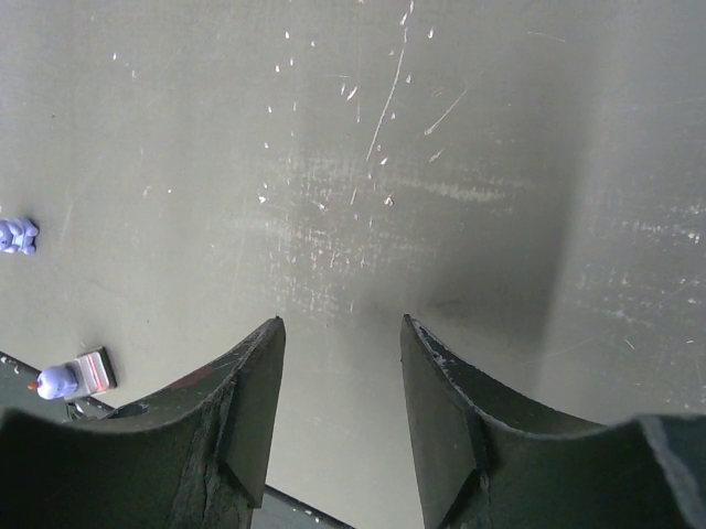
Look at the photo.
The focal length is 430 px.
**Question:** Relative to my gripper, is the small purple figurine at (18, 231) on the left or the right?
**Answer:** left

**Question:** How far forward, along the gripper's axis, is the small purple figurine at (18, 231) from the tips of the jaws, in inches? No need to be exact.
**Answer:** 4 in

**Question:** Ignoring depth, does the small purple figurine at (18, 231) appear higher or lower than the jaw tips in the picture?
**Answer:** higher

